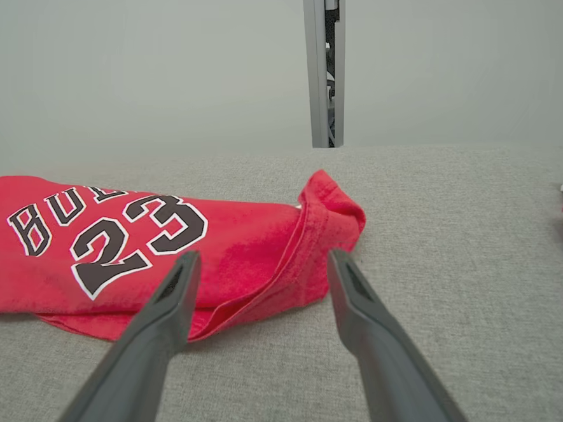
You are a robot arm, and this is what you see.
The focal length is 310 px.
Looking from the camera, how much further away is point x=256, y=29 than point x=387, y=176? It's 9 in farther away.
